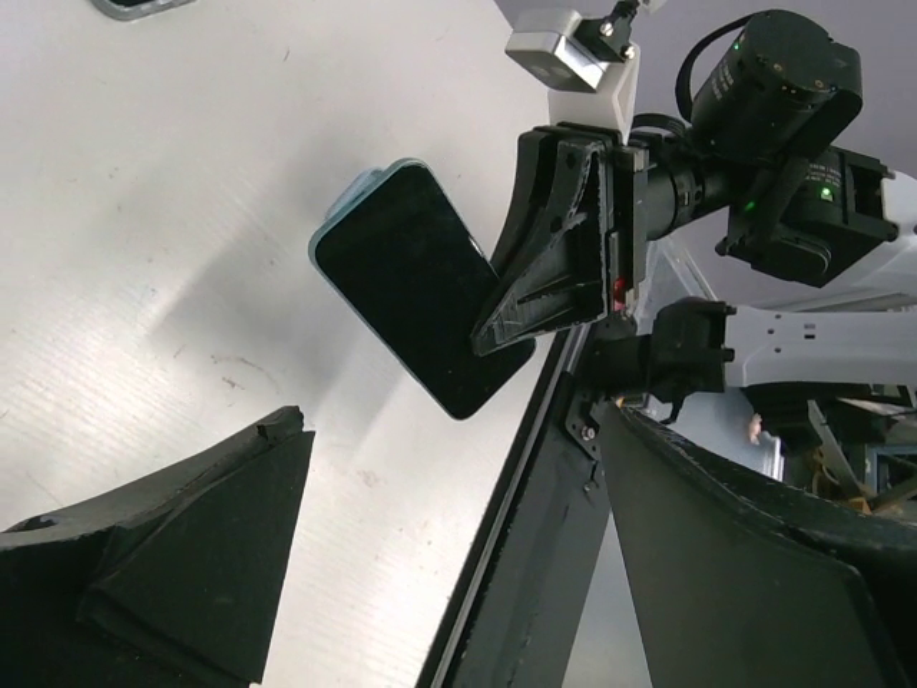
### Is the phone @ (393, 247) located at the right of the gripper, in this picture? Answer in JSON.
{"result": false}

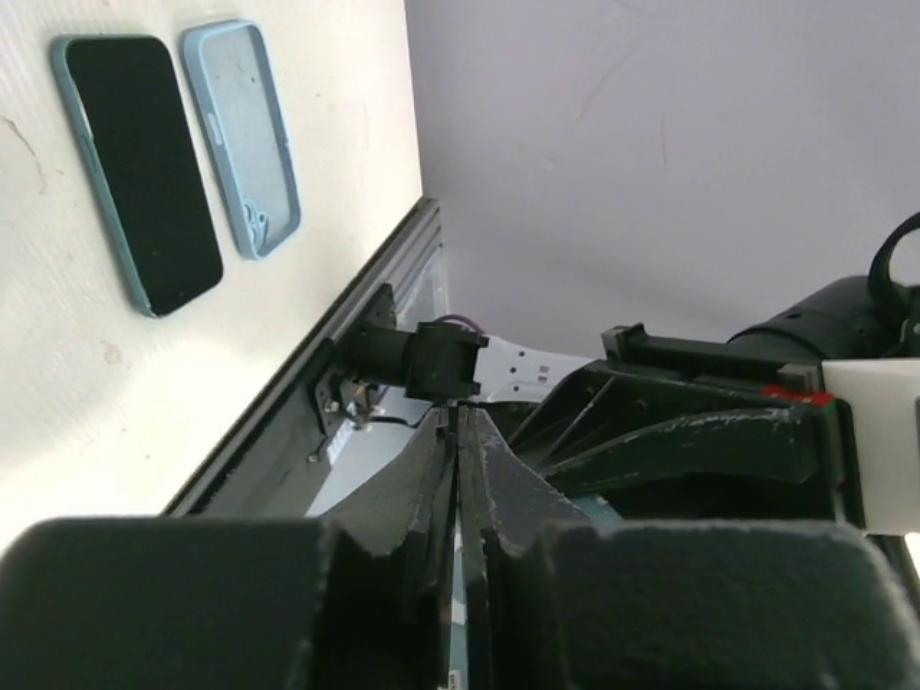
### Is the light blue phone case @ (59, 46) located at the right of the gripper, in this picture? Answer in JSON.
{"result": false}

